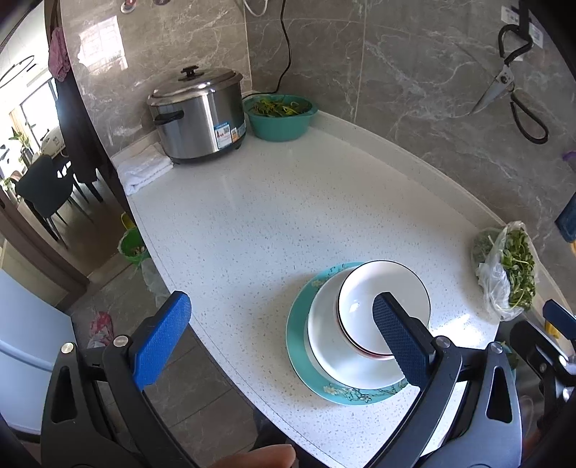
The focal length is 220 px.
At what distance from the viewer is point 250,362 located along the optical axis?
26.1cm

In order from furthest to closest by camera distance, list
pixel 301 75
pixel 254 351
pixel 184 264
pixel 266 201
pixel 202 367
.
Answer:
pixel 202 367
pixel 301 75
pixel 266 201
pixel 184 264
pixel 254 351

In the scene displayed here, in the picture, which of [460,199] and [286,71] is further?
[286,71]

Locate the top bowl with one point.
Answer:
[381,288]

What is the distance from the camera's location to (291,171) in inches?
19.60

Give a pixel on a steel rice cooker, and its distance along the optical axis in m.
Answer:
(197,115), 0.447 m

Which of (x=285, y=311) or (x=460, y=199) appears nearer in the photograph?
(x=285, y=311)

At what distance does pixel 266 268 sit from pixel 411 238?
0.917 feet

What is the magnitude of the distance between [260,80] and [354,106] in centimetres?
40.7

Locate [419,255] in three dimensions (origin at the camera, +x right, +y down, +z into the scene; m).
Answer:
(0.248, 0.039, 0.357)

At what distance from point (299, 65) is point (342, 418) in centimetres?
82.9

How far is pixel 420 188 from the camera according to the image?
1.551 feet

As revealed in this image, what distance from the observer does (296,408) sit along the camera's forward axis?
222 millimetres

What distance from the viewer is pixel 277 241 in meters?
0.38

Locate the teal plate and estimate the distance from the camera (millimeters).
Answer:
(298, 342), 245 millimeters

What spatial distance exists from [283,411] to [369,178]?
492 mm

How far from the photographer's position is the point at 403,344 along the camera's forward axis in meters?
0.07

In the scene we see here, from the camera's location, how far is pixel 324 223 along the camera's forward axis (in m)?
0.40

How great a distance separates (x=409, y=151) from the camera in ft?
1.57

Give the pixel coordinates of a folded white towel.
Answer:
(143, 169)

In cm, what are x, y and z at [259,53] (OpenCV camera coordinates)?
(-9.1, -65.0, 60.4)
